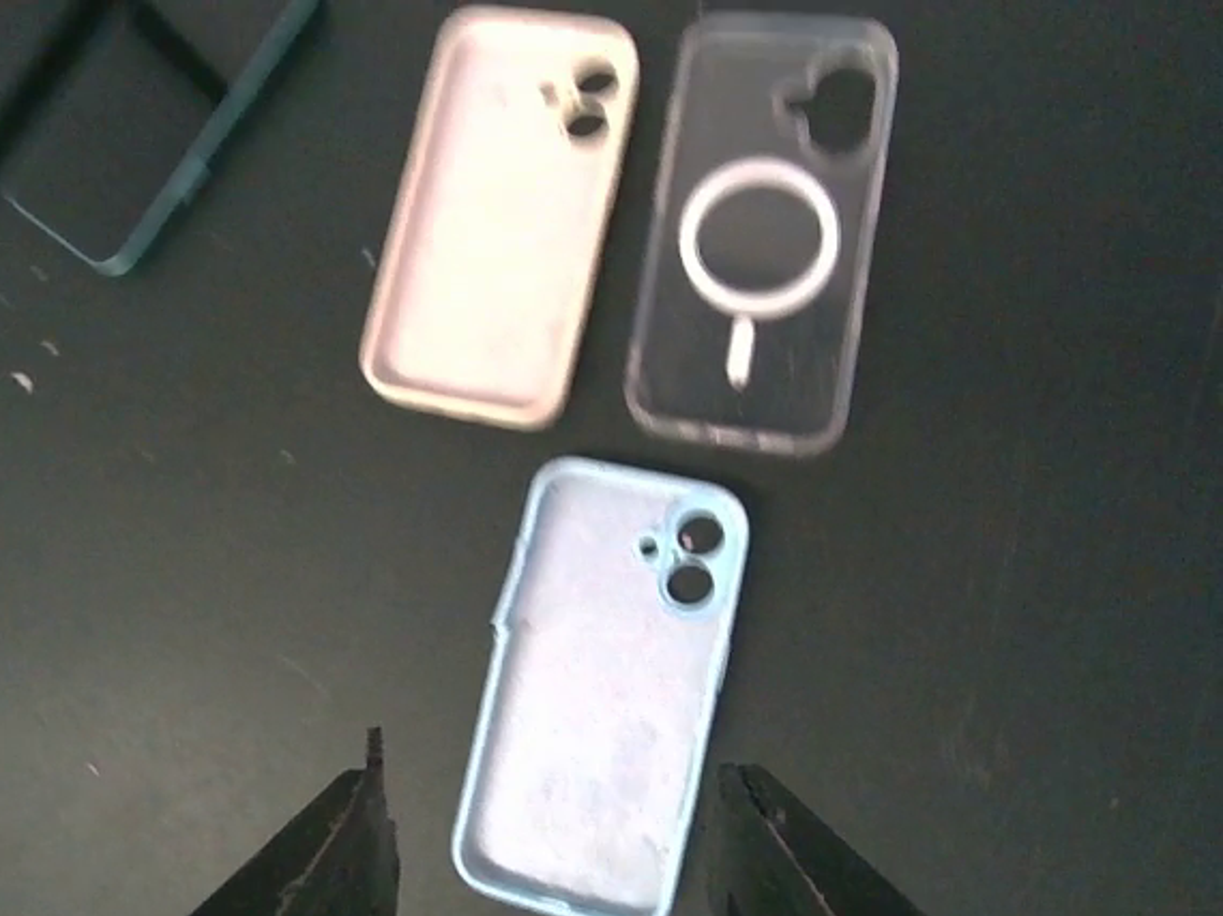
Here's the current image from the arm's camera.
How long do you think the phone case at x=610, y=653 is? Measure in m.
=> 0.156 meters.
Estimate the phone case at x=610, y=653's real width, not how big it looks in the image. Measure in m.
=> 0.078 meters.
